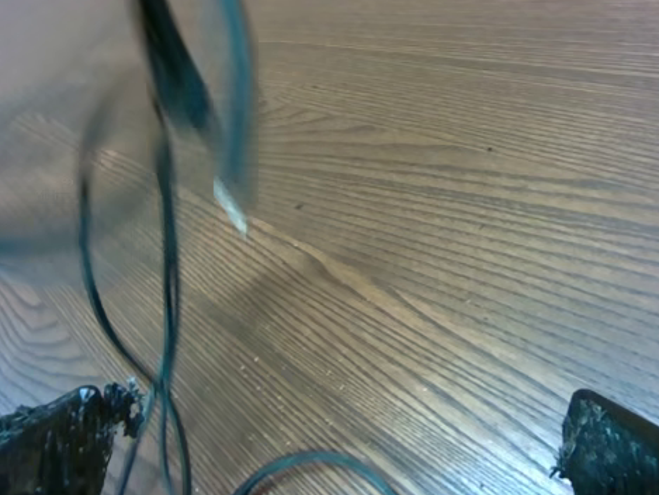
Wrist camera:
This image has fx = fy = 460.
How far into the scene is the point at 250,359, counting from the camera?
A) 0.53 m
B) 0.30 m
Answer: B
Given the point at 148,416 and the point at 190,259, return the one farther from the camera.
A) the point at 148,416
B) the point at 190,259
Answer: B
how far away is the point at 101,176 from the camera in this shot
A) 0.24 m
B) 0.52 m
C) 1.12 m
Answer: B
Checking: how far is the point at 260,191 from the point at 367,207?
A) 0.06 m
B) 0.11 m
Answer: B
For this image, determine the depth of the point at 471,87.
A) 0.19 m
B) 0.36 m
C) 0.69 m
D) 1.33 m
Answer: B
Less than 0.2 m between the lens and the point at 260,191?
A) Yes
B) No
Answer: B
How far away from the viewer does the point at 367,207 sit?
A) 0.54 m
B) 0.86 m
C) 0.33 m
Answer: C
